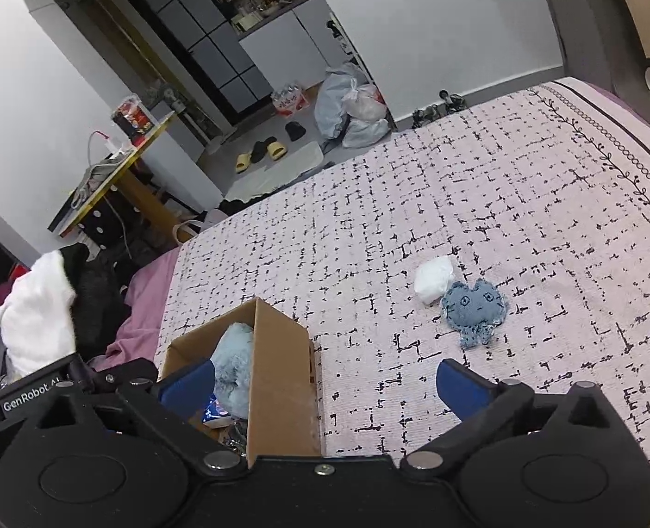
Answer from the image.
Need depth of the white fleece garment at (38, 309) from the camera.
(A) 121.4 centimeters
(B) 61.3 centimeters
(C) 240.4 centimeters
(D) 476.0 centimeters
B
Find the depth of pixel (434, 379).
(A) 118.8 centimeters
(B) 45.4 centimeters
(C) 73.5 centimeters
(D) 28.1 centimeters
D
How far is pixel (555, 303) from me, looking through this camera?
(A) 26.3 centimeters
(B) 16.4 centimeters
A
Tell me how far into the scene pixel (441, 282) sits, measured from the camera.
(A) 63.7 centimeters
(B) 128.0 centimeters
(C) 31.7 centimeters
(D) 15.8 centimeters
C
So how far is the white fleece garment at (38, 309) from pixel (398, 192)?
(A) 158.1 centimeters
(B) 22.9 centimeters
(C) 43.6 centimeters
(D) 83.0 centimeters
D
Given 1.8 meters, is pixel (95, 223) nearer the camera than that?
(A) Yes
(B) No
A
